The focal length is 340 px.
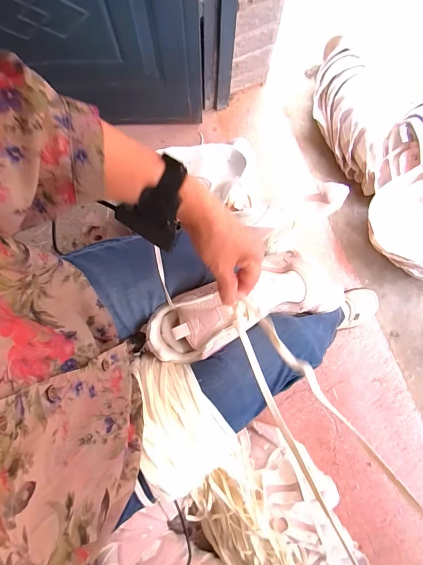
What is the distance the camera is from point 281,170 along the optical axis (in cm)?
93.8

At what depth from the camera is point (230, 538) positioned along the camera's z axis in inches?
28.46

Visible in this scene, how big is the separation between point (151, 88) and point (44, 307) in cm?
71.1

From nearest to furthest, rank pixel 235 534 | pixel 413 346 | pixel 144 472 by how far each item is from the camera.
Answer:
pixel 144 472
pixel 235 534
pixel 413 346

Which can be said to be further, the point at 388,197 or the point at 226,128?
the point at 226,128

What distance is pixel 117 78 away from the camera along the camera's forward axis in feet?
2.576

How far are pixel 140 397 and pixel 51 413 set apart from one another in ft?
0.503

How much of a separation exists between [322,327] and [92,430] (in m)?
0.414

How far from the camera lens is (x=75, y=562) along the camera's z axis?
22.8 cm

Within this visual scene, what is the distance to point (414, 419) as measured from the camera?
875mm

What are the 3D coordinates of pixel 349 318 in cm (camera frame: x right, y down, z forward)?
(33.2, 8.7, 83.1)

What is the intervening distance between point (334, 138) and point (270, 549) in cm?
97.2

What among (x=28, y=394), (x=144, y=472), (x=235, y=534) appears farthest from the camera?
(x=235, y=534)

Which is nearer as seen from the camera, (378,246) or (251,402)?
(251,402)

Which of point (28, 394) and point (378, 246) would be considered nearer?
point (28, 394)

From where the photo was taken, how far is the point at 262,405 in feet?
1.494

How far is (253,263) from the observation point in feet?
1.122

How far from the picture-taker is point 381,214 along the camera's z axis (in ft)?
2.783

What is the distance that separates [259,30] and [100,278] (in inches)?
29.99

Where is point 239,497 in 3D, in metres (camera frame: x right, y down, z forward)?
(0.055, 0.422, 0.680)

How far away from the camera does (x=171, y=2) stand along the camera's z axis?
622mm

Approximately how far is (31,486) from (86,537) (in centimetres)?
6.8

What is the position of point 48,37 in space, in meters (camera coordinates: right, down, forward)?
(-0.333, -0.500, 0.670)
